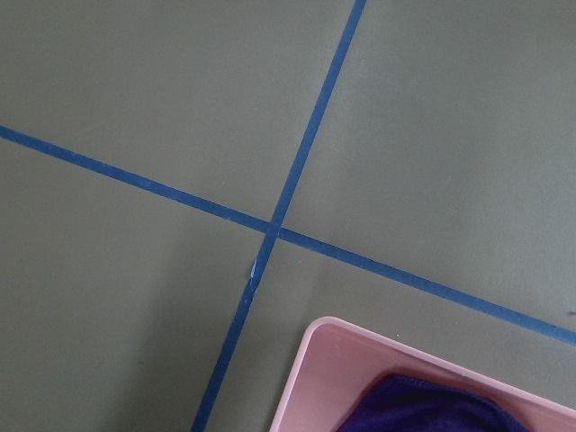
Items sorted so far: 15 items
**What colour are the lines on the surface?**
The lines on the surface are blue.

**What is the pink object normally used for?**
It is a container, normally used for holding or carrying things.

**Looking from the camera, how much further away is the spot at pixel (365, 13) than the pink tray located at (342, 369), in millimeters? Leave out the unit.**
66

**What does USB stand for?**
Universal Serial Bus

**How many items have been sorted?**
15 items have been sorted so far.

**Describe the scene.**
A plain grey surface is crossed by two blue lines that meet near the middle of the view. At the bottom right is part of a pink container with dark purple fabric in it.

